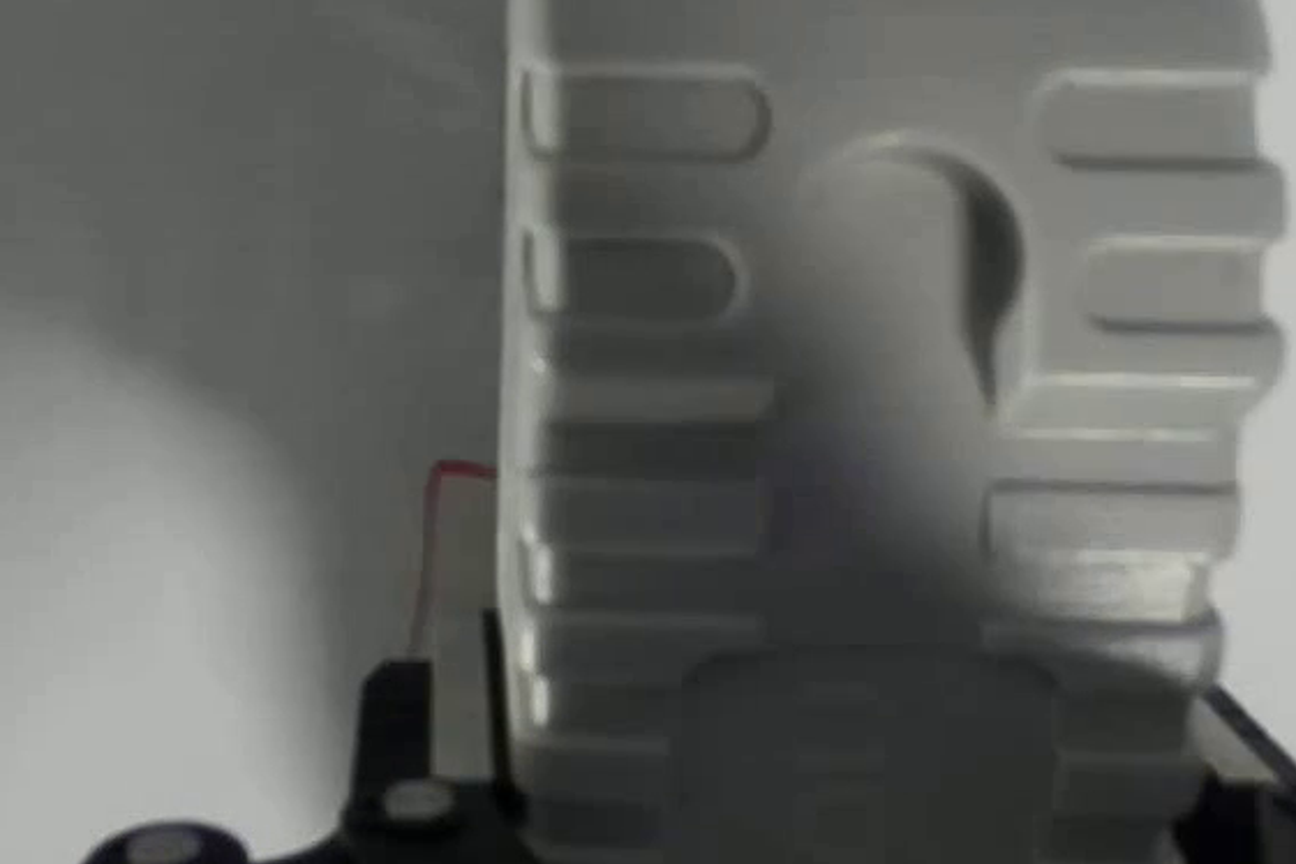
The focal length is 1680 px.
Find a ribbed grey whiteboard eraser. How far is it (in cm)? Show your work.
Position in the image: (892, 183)
Endpoints: (499, 482), (1238, 501)
Size in the image = sqrt((1238 - 499)^2 + (501 - 482)^2) = 739 px
Physical size: about 5.5 cm
Distance = focal length * physical size / size in the image = 1680 * 5.5 / 739 = 12.5 cm
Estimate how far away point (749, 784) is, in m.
0.132
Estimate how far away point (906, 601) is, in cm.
12.7
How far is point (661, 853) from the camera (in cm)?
13.3
